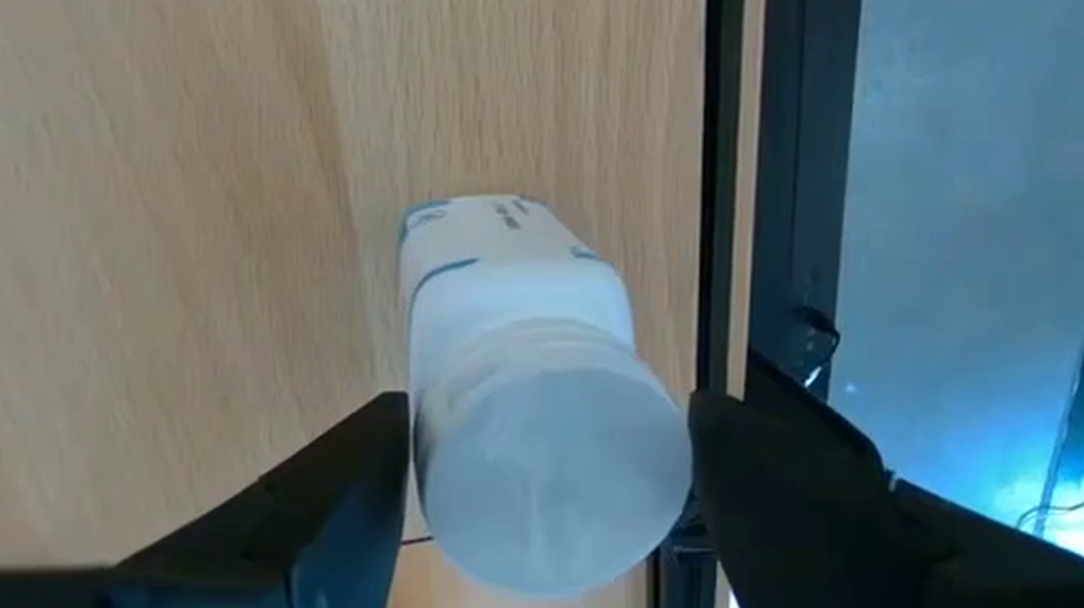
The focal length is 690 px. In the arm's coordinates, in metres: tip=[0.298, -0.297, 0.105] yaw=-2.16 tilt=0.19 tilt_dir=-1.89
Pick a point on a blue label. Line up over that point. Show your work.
Blue label: at (500, 285)
Going straight down, the gripper lands at: (545, 432)
Gap right in the image ≈ -0.007 m
Gap up in the image ≈ 0.023 m
Image right, in the arm's axes = (cos(yaw), sin(yaw)) = (cos(-2.16), sin(-2.16)) = (-0.556, -0.831)
Image up, in the arm's axes = (-sin(yaw), cos(yaw)) = (0.831, -0.556)
Move = gap right × image right + gap up × image up = -0.007 × (-0.556, -0.831) + 0.023 × (0.831, -0.556) = (0.023, -0.007) m
Goal = tip + move = (0.298, -0.297) + (0.023, -0.007) = (0.321, -0.304) m
Distance to move = √(0.023² + (-0.007)²) = 0.024 m
Already lined up (within 0.02 m)? 0.024 ≥ 0.02, so no
